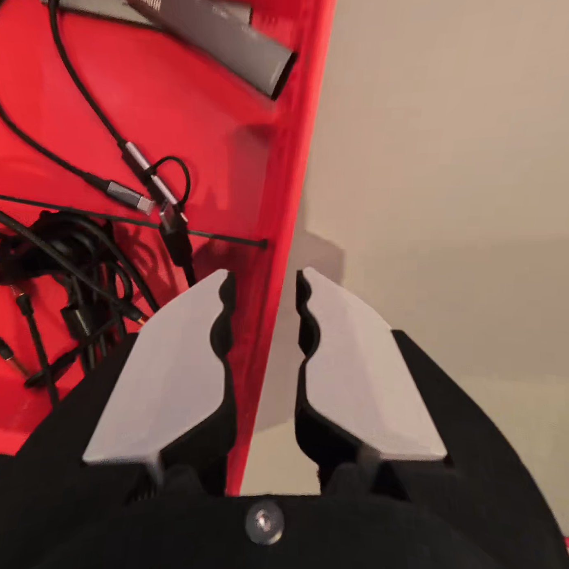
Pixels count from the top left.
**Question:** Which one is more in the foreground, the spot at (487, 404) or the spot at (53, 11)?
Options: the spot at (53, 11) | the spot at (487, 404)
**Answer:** the spot at (53, 11)

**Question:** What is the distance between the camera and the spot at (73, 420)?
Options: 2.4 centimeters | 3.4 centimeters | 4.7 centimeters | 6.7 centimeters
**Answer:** 6.7 centimeters

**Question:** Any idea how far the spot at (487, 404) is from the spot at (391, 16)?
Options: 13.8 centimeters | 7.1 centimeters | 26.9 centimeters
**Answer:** 26.9 centimeters

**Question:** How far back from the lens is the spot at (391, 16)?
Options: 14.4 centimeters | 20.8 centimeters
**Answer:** 20.8 centimeters

